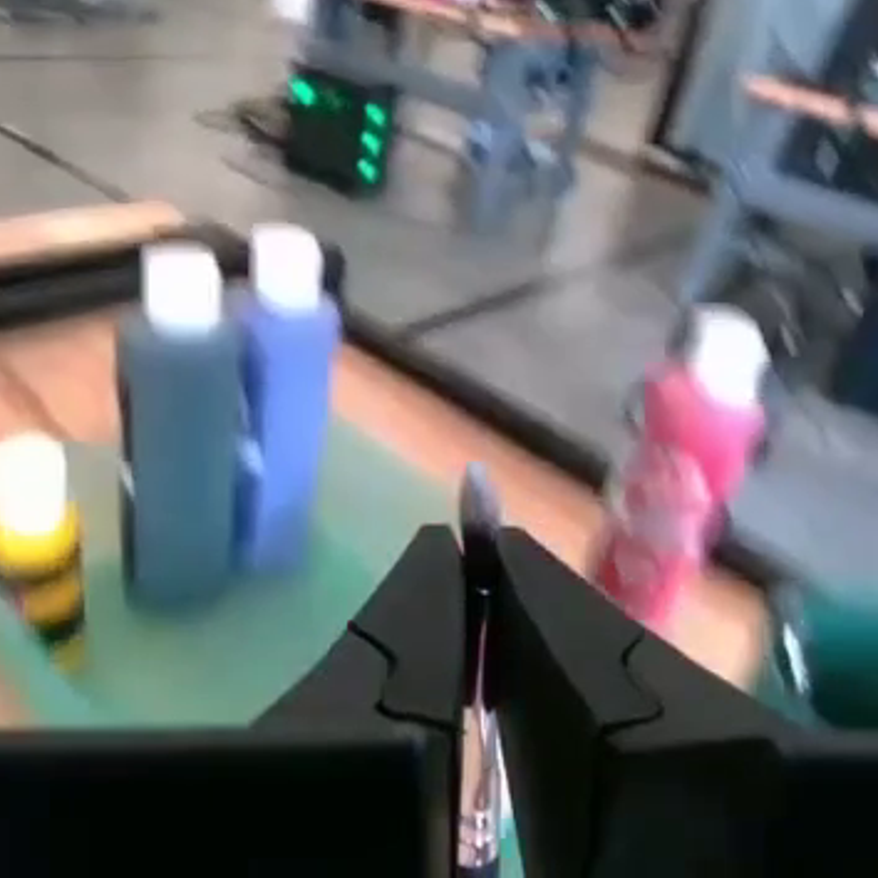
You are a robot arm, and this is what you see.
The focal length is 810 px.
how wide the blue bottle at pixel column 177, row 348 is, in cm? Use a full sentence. Width-wise, the blue bottle at pixel column 177, row 348 comes in at 5.0 centimetres.
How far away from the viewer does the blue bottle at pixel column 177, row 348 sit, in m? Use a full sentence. The blue bottle at pixel column 177, row 348 lies at roughly 0.305 metres from the camera.
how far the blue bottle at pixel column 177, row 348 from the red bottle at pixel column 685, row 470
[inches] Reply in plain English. Straight-line distance, the blue bottle at pixel column 177, row 348 to the red bottle at pixel column 685, row 470: 8.5 inches.
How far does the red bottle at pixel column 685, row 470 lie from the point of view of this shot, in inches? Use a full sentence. The red bottle at pixel column 685, row 470 appears at a camera distance of 13.6 inches.
